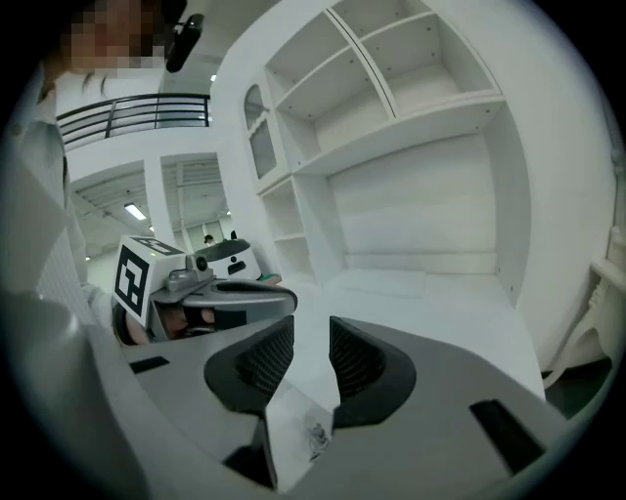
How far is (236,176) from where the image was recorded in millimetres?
1421

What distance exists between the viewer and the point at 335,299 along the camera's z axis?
53.7 cm

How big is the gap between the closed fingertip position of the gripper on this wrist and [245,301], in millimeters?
52

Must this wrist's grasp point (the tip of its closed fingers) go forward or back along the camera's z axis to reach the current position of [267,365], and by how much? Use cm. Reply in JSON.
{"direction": "back", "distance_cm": 3.2}

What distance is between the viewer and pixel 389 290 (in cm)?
49.1

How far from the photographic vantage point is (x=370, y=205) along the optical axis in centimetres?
62.6

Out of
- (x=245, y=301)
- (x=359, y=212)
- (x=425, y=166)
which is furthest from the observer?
(x=359, y=212)

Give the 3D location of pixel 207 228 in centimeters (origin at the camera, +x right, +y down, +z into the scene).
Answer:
(-332.8, -60.7, 400.2)

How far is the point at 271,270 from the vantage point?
145.7cm

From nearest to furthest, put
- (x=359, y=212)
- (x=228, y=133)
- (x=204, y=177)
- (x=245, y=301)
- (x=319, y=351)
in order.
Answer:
1. (x=245, y=301)
2. (x=319, y=351)
3. (x=359, y=212)
4. (x=228, y=133)
5. (x=204, y=177)

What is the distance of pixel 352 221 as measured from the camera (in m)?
0.70

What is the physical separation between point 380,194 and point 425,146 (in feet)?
0.87

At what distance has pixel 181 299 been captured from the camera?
0.10 metres

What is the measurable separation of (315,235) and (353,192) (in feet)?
0.90

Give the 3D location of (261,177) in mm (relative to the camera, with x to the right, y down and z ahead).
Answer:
(-257, -342, 656)

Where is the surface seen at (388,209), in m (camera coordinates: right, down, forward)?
(0.315, -0.162, 0.579)

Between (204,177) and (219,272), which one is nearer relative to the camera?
(219,272)

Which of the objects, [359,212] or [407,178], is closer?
[407,178]

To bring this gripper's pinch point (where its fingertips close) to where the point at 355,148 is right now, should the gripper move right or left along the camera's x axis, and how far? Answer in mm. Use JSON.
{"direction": "right", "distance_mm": 139}

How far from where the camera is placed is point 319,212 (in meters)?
0.64

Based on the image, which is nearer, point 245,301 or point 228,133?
point 245,301

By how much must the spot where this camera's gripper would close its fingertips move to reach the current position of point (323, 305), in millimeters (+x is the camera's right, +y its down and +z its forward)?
(39, 160, 415)

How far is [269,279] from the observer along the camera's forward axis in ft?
3.65

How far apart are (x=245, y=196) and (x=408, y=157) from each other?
1448 millimetres

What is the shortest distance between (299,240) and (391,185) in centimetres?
57.3

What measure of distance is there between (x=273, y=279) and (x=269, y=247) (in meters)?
0.37

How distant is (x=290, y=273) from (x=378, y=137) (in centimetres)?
75.6
